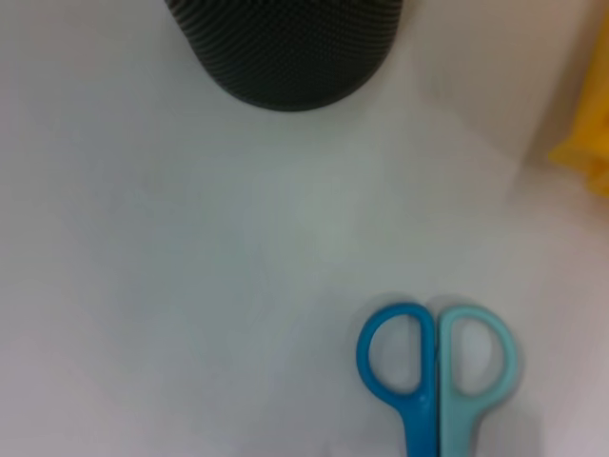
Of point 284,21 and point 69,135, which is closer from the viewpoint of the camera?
point 284,21

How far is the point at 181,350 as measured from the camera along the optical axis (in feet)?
0.662

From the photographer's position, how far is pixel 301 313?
0.201 meters

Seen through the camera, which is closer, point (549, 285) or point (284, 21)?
point (284, 21)

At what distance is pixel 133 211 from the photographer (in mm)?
208

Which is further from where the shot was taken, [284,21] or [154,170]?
[154,170]

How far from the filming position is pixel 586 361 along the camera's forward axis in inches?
7.68

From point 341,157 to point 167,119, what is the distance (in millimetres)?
65

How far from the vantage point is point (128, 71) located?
0.214 meters

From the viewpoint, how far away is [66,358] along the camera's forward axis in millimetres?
203

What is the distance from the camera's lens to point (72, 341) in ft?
0.668

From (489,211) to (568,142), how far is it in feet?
0.164

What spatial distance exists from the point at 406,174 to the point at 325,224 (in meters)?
0.034

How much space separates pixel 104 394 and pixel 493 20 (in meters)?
0.191

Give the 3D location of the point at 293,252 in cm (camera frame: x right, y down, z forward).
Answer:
(-0.6, 0.8, 20.4)

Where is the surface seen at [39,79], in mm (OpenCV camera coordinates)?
(-100, -56, 215)

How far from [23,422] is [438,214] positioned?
0.161 m

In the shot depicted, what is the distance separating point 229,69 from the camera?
0.182m

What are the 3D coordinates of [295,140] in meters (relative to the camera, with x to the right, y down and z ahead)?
(-0.006, -0.032, 0.209)

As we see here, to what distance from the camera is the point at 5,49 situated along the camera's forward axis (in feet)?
0.712

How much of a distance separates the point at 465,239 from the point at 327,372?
6.7cm
